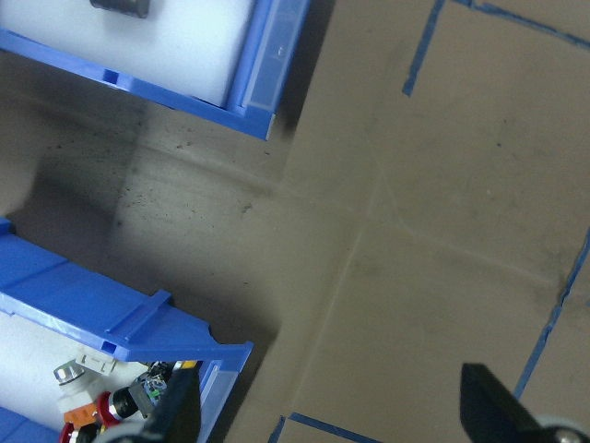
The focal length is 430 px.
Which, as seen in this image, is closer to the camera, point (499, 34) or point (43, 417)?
point (499, 34)

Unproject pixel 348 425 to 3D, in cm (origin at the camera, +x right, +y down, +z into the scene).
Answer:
(5.7, 23.4, 48.8)

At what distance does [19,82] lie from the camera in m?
0.441

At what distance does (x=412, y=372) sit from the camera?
0.477m

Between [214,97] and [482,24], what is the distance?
27.7 cm

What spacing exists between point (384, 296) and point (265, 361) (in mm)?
152

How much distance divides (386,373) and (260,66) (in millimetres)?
349

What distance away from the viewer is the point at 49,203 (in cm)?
45.8

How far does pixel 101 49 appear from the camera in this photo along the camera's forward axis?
1.373 ft

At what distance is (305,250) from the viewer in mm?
460

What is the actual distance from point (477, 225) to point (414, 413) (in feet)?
0.733

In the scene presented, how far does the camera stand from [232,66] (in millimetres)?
416

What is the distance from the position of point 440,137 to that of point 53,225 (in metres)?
0.423

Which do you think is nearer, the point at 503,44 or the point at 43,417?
the point at 503,44

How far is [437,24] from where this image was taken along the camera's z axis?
0.425 meters

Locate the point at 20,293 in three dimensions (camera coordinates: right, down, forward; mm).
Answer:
(-231, 61, 352)

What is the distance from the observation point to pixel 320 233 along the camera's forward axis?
457 millimetres

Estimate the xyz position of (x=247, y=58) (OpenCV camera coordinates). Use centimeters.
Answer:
(-4.9, -15.4, 40.4)

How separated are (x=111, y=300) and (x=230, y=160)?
182 mm

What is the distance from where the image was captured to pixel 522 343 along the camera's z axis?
1.543 ft
